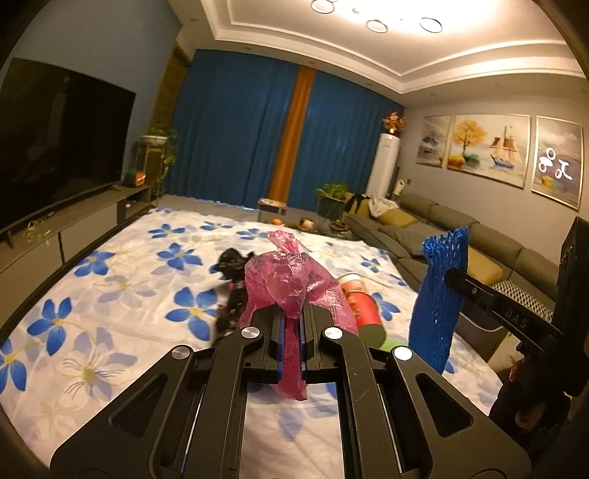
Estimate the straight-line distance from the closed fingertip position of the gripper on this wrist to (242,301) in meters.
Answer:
0.149

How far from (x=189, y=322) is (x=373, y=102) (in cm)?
392.6

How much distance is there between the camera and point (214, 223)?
0.645 meters

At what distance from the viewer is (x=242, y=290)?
10.55 inches

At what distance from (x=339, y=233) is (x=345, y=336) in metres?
1.103

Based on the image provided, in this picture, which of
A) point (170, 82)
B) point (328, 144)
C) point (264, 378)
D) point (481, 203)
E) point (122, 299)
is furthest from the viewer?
point (328, 144)

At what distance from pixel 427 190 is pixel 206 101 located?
3.412m

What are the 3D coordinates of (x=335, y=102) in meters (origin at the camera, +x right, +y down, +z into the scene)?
(0.665, -2.056, 3.020)

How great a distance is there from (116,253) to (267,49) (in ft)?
10.916

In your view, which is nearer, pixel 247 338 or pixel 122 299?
pixel 247 338

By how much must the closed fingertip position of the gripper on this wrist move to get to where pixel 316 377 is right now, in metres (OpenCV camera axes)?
(0.008, 0.014, -0.065)

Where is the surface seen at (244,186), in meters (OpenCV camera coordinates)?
(-0.710, -0.710, 3.238)

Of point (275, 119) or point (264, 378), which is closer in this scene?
point (264, 378)

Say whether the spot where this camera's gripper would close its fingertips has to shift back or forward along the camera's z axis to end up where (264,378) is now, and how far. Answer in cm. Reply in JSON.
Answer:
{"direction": "back", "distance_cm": 6.5}

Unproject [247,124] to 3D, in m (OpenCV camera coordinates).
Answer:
(-0.660, -1.604, 2.953)

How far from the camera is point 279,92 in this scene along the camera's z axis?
2.862m

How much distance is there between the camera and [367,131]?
10.617 ft

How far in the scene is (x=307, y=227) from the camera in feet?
4.957

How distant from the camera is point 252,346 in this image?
0.071 m

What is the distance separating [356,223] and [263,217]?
1.258 metres

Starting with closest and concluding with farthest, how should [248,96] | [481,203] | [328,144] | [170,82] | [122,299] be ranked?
[122,299]
[481,203]
[170,82]
[248,96]
[328,144]

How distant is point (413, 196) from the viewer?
274.4 centimetres

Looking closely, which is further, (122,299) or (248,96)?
(248,96)

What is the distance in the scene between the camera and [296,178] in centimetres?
331.9

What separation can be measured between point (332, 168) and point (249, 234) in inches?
118.14

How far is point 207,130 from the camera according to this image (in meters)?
2.876

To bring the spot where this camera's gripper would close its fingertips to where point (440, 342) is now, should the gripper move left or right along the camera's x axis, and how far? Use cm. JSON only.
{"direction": "right", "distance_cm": 14.3}
